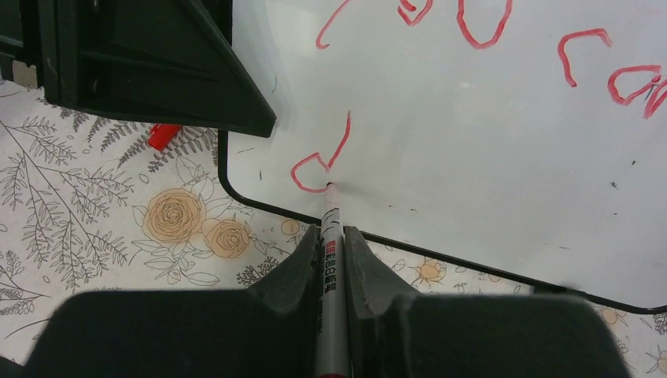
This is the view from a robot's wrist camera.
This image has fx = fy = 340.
In this photo, of the red cap at x=163, y=135 and the slim marker at x=329, y=206, the one closer to the camera is the slim marker.
The segment joining the red cap at x=163, y=135 and the slim marker at x=329, y=206 has a length of 15 cm.
Of the point at x=61, y=87 and the point at x=561, y=210, the one sitting further away is the point at x=561, y=210.
